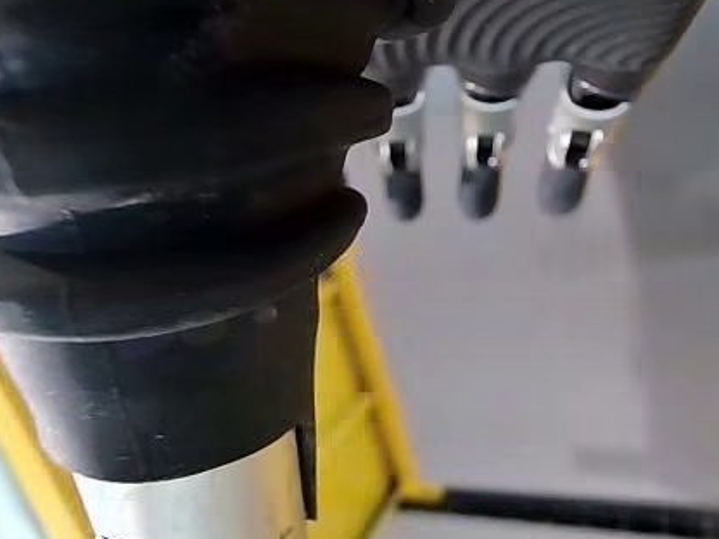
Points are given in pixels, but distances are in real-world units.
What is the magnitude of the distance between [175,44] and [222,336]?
0.034 metres

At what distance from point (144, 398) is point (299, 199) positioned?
0.104 feet

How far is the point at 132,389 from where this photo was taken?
0.067 m

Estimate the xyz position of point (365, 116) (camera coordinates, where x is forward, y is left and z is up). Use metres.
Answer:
(0.066, -0.001, 0.019)

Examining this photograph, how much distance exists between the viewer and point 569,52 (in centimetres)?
10.2

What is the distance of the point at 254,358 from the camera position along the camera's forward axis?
7.0 cm

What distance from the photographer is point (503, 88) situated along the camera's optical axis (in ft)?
0.455

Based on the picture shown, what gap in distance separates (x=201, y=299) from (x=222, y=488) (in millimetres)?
34

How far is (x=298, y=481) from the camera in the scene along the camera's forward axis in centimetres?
8.4

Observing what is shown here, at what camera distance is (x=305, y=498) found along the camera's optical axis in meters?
0.088

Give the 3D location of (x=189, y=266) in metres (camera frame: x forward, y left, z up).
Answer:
(0.057, 0.018, 0.000)

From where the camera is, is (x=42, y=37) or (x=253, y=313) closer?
(x=42, y=37)

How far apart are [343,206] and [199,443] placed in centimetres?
3.7

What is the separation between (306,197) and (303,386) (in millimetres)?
30

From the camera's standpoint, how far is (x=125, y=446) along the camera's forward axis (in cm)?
7.1

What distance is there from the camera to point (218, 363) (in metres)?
0.068

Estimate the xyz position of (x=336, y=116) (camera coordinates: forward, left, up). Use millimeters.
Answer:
(61, 3, 18)

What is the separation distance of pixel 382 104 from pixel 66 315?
1.77 inches

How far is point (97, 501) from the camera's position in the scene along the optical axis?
7.6 cm
